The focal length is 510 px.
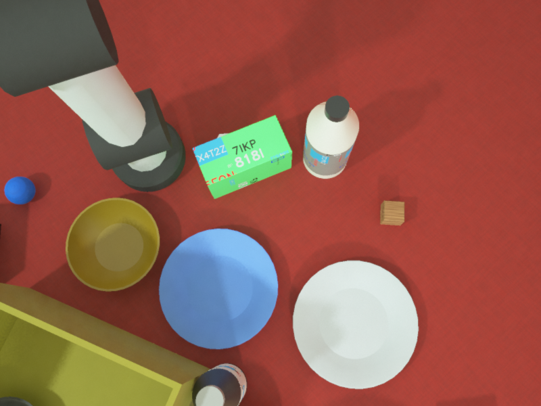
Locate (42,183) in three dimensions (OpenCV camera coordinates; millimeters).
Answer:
(-359, -30, 811)

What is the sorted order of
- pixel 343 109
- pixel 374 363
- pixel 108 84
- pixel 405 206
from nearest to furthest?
pixel 108 84 → pixel 343 109 → pixel 374 363 → pixel 405 206

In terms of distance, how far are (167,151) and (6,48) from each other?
0.38 meters

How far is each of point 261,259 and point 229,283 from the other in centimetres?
6.0

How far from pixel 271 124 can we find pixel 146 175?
204mm

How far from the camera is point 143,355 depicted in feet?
1.97

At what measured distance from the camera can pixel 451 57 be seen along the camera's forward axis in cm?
84.8

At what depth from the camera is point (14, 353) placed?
746 millimetres

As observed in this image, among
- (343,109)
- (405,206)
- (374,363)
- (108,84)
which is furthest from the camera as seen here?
(405,206)

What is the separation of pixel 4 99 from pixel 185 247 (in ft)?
1.32

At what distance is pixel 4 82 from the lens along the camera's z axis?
42.5 cm

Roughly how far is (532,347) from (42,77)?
71.4 cm

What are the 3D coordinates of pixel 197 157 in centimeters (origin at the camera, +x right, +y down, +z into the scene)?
(-10.4, -6.5, 73.4)

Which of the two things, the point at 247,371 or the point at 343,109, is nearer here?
the point at 343,109

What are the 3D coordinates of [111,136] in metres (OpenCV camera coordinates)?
(-0.194, -0.081, 0.625)

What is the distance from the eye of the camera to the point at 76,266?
750 mm

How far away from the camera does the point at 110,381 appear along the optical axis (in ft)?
2.41

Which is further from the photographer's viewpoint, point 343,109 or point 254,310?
point 254,310

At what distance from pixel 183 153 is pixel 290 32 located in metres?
0.28

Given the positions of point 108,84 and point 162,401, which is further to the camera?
point 162,401

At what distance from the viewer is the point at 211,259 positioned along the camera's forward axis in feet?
2.53

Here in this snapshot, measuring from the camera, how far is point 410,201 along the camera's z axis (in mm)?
791

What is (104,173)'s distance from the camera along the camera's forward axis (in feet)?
2.67
